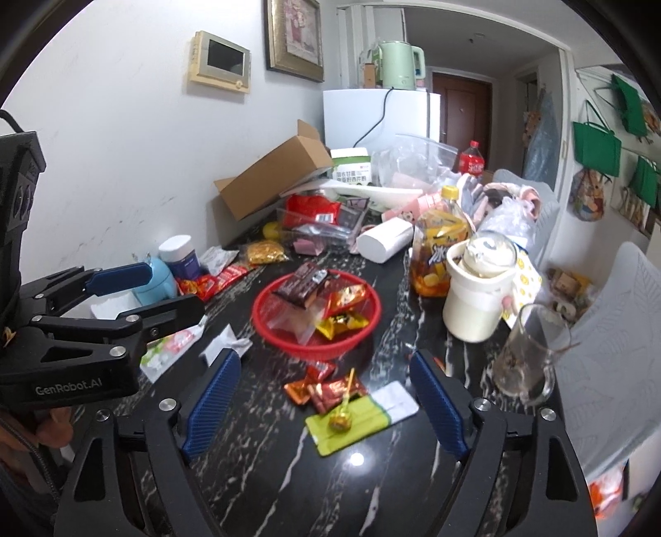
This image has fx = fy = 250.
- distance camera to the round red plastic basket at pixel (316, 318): 0.374 m.
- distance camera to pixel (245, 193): 0.531 m.
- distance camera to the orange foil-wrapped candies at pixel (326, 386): 0.292 m.
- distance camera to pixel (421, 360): 0.103 m.
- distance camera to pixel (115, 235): 0.347 m.
